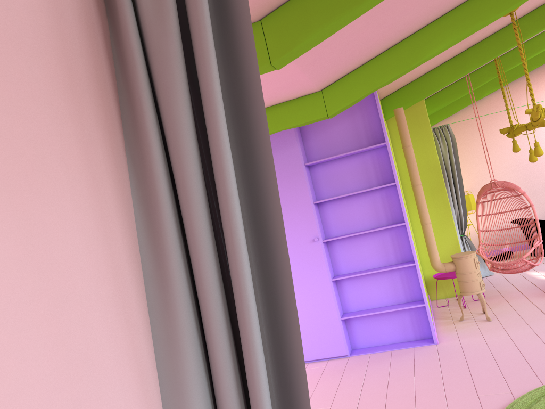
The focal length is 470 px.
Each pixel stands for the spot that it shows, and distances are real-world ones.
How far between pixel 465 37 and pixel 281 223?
420cm

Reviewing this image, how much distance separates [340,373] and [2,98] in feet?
16.0

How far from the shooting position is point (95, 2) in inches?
45.7

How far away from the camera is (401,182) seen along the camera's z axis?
745cm

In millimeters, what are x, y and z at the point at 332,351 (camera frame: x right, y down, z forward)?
(717, 1683, 5604)

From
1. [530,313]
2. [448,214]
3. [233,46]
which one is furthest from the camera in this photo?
[448,214]

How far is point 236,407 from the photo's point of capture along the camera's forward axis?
1.04 m

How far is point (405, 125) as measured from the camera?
6.03m

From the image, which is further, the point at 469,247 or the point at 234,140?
the point at 469,247

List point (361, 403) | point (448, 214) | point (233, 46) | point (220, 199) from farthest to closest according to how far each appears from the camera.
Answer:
point (448, 214) → point (361, 403) → point (233, 46) → point (220, 199)

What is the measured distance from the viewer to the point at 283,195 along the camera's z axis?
5703 mm

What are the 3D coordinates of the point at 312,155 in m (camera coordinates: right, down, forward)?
(0.50, -0.67, 5.85)

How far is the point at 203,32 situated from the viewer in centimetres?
102

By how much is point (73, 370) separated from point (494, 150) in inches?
418

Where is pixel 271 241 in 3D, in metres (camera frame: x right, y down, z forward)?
(0.00, 0.07, 1.09)

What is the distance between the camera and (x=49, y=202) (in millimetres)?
860

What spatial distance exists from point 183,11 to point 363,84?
3.68 metres

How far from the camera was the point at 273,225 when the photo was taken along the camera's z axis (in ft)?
3.52

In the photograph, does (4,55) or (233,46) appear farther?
(233,46)

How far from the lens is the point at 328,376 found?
16.7 ft

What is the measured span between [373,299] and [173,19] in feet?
16.7

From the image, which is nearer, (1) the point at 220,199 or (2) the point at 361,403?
(1) the point at 220,199

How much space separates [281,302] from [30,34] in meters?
0.76
